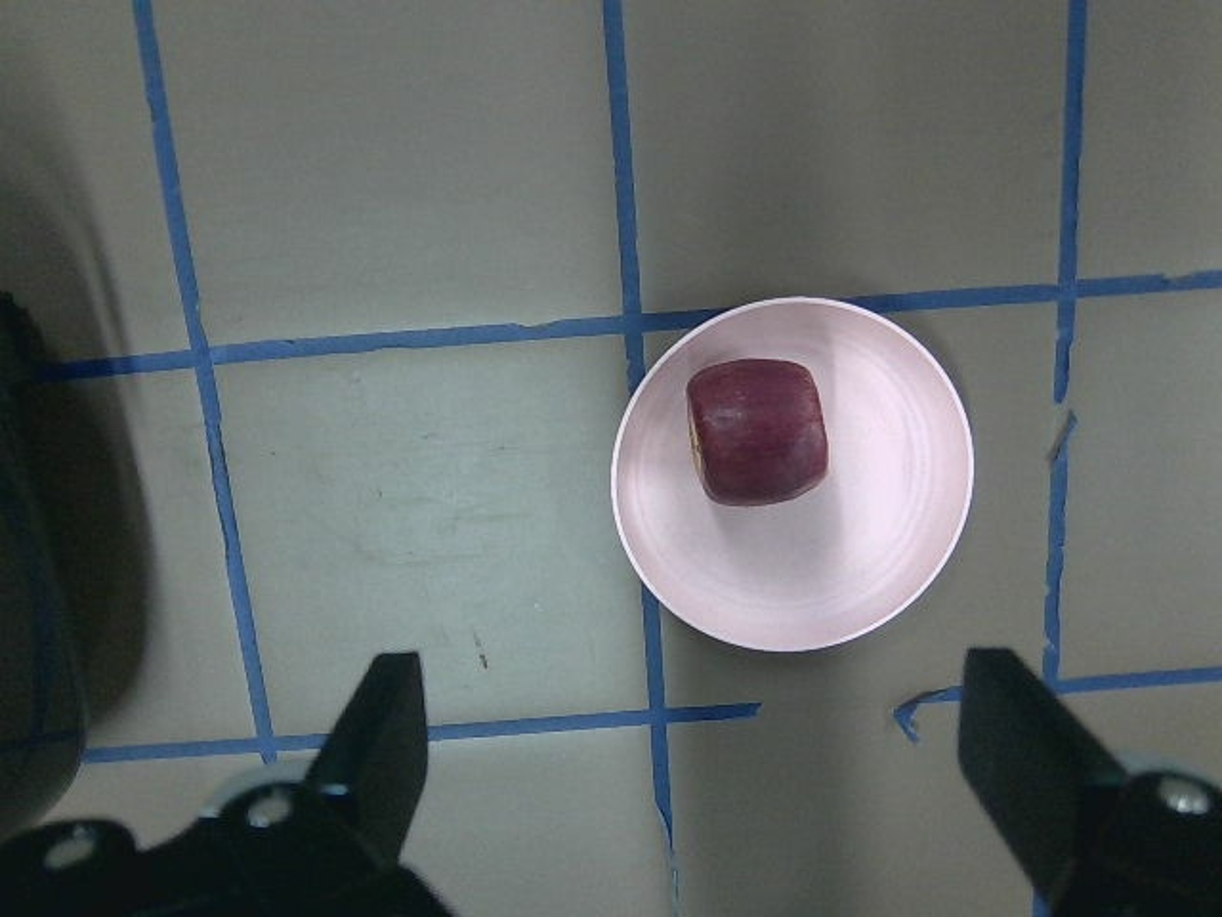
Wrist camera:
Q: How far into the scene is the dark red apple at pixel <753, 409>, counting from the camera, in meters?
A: It's about 0.425 meters away.
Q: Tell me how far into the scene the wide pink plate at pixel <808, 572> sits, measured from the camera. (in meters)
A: 0.517 meters.
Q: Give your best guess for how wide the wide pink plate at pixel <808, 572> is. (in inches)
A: It's about 7.7 inches across.
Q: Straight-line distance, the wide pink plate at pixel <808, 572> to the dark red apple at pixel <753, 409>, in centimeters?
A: Estimated: 13.6 centimeters.
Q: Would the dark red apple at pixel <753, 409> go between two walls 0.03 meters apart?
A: no
